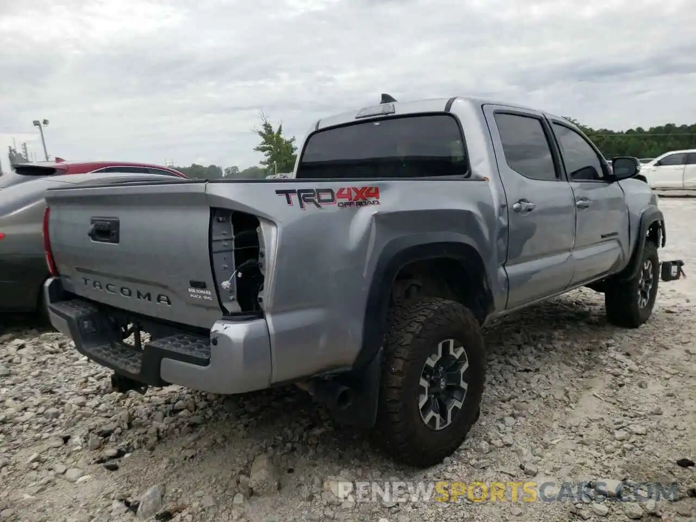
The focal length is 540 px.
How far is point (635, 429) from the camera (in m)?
3.168
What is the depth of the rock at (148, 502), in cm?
249.8
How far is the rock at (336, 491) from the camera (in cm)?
259.8
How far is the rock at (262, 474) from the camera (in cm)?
263.1
